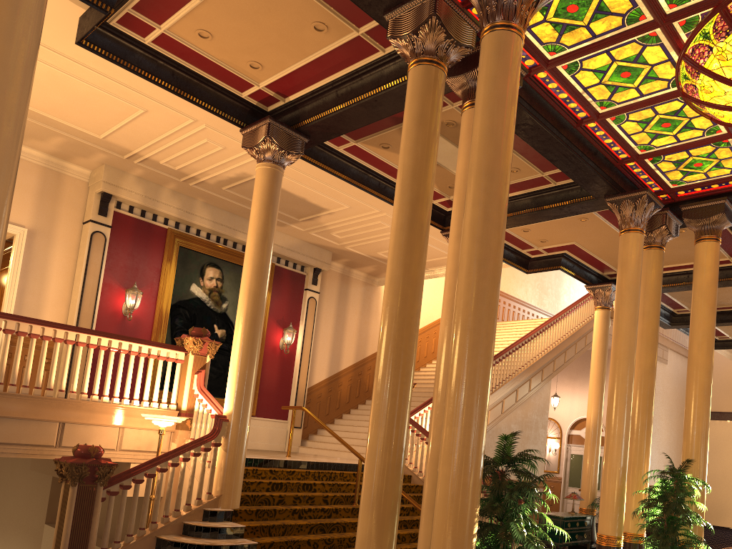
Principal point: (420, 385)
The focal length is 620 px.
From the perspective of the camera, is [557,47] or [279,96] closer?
[557,47]

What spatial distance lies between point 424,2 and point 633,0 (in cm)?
197

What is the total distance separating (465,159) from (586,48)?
5.87 feet

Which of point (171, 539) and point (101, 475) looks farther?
point (171, 539)

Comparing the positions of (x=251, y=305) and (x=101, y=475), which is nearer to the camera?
(x=101, y=475)

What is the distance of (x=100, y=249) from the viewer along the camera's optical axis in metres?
11.1

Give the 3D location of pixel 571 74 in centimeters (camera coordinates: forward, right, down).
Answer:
(695, 170, -347)

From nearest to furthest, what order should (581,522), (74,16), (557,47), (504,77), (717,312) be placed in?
1. (504,77)
2. (557,47)
3. (74,16)
4. (581,522)
5. (717,312)

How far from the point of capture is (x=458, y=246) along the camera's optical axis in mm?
6096

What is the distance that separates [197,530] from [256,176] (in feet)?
14.9

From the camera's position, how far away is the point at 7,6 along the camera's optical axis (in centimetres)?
240

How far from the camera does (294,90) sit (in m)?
7.81

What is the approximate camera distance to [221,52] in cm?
717

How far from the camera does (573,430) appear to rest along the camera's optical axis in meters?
21.2

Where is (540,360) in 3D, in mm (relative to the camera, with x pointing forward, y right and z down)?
(15824, 3195, -626)

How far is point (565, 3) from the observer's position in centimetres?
587

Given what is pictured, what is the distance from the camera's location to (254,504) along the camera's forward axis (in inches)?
324

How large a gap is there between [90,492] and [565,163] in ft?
23.1

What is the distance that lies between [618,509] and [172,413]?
6357mm

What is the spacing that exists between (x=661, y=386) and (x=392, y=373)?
19.2 meters

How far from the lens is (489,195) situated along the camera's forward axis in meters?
4.92

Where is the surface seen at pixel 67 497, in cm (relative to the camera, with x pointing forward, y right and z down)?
(641, -357, 115)

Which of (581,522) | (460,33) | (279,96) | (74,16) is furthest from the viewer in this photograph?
(581,522)
